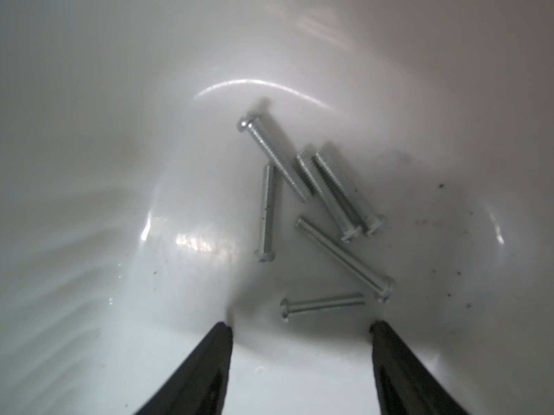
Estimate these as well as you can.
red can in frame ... nope
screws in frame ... yep
